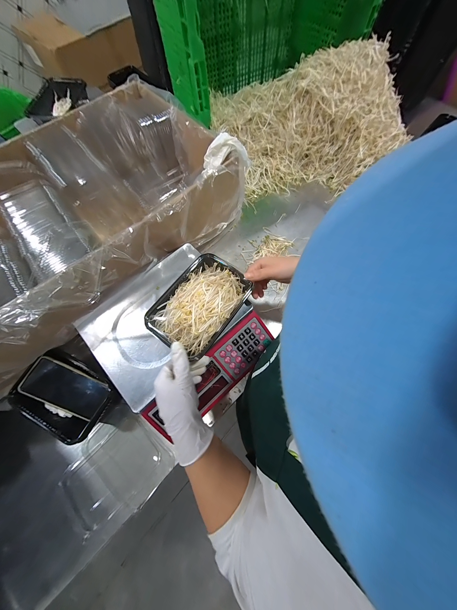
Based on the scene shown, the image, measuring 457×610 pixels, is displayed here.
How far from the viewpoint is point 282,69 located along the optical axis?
2.689 feet

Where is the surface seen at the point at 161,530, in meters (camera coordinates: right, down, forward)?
(-0.320, 1.075, 0.960)

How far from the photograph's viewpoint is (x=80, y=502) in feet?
1.29

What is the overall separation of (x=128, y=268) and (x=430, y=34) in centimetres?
112.3

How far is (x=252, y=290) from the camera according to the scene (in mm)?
388

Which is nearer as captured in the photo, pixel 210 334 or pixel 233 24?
pixel 210 334

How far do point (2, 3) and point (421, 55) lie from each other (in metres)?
2.04

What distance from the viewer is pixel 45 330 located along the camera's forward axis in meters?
0.33

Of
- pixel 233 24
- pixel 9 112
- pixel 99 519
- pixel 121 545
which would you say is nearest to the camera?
pixel 99 519

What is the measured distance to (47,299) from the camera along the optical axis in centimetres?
32.4

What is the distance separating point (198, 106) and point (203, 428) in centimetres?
76.0

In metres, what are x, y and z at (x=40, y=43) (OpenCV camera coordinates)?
(-0.983, -1.364, 1.052)

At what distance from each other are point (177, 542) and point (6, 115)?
2.52 m

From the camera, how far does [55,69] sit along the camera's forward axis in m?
1.14

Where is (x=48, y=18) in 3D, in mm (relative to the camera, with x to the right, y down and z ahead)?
(-979, -1552, 1092)

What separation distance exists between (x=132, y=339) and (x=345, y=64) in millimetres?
866

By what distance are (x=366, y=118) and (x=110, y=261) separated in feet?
2.53

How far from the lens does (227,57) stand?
0.72 m

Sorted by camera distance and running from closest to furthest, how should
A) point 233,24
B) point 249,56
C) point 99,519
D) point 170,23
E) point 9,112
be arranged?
point 99,519 → point 170,23 → point 233,24 → point 249,56 → point 9,112

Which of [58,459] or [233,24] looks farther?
[233,24]

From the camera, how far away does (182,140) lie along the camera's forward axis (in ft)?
1.71

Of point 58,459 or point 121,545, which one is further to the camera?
point 121,545

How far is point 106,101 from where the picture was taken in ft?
1.71
